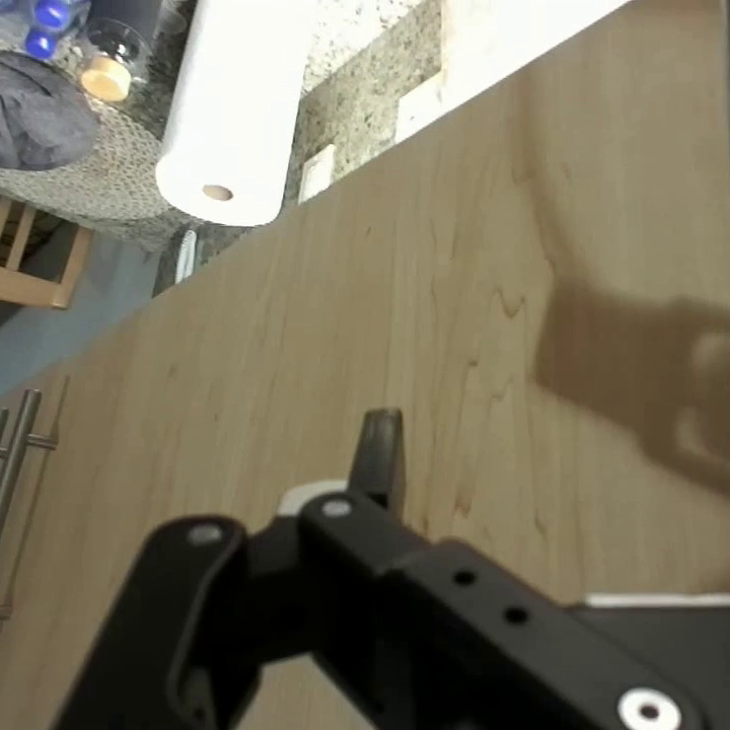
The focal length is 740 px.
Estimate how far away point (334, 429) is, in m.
0.31
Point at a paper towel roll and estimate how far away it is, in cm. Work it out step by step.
Location: (228, 135)
Endpoints: (175, 95), (296, 117)
Apparent size = √((296 − 175)² + (117 − 95)²) = 123 px
Physical size ≈ 15.3 cm
Distance = focal length × physical size ÷ apparent size = 740 × 15.3 ÷ 123 = 92.0 cm
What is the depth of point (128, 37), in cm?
88.1
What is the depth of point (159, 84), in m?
1.06
